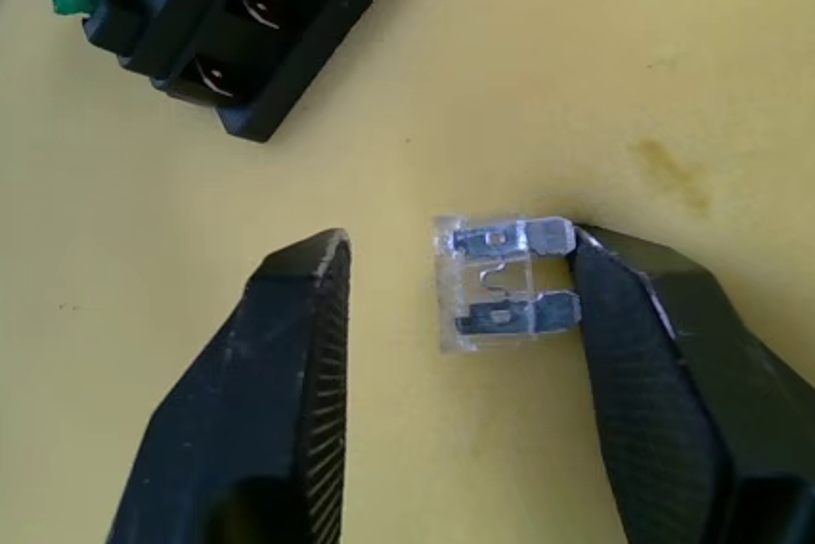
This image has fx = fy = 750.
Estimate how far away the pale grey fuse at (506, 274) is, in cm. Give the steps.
True size ≈ 1.5 cm
Edge pixels: (503, 219), (511, 337)
Size in pixels = √((511 - 503)² + (337 - 219)²) = 118 px
Depth = focal length · true size / size in pixels = 750 · 1.5 / 118 = 9.5 cm
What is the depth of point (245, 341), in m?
0.07
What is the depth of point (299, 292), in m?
0.08
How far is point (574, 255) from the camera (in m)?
0.10
